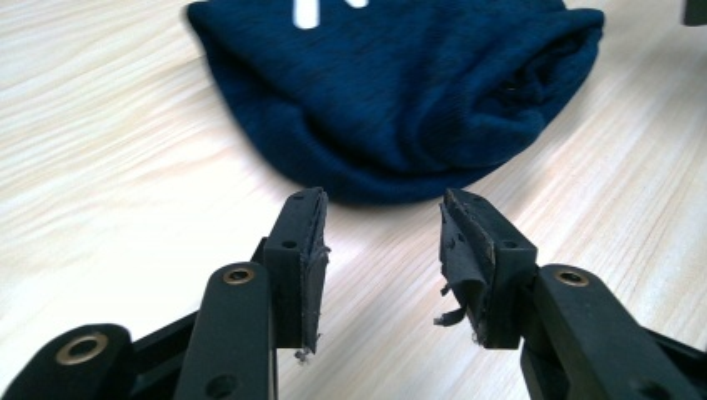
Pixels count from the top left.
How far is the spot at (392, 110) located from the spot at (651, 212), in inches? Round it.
About 6in.

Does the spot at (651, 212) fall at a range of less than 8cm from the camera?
No.

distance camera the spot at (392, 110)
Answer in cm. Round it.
About 16cm.

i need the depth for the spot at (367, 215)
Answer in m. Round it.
About 0.17m.

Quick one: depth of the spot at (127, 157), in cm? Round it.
About 17cm.

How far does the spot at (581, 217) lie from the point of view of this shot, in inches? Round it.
About 7in.

